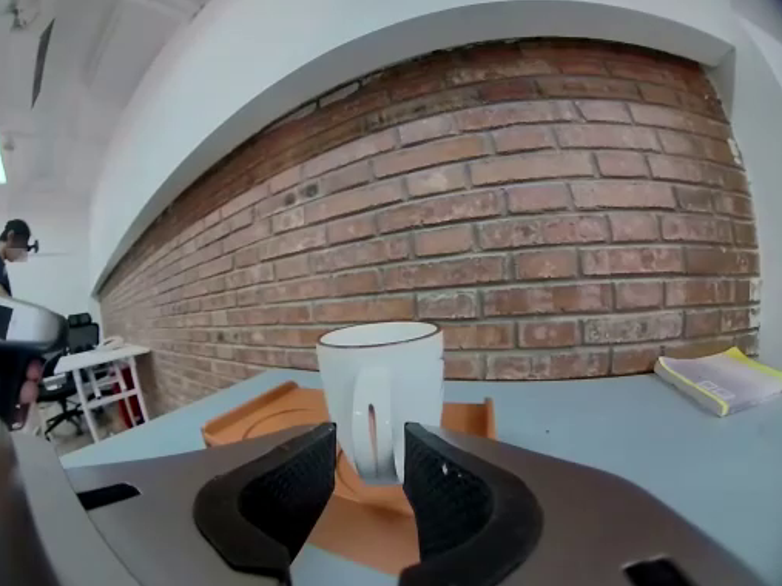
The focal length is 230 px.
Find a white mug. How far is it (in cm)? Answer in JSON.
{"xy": [381, 370], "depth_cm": 10.9}
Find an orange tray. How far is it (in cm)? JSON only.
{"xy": [364, 525], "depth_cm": 10.2}
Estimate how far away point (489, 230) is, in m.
0.357
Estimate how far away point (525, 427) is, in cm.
23.4
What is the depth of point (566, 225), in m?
0.297
